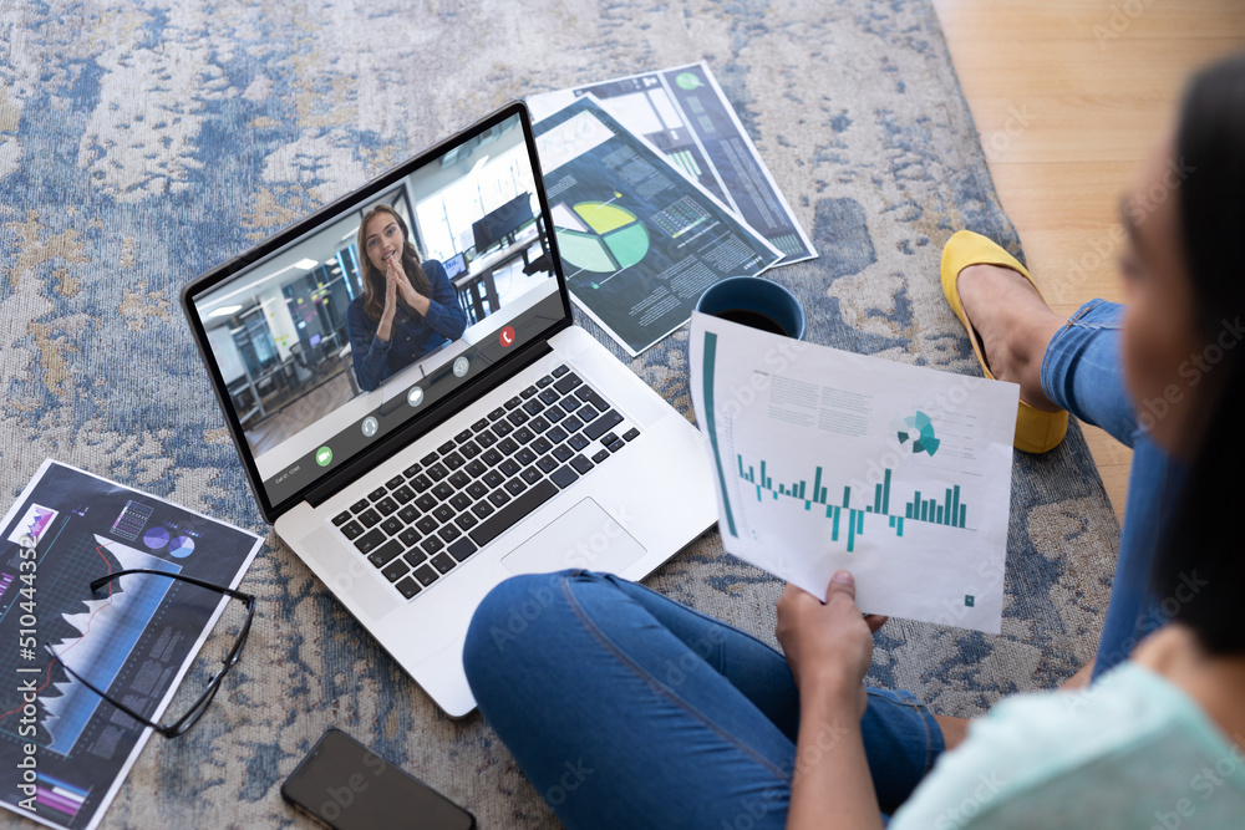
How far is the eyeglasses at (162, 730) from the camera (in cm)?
86.0
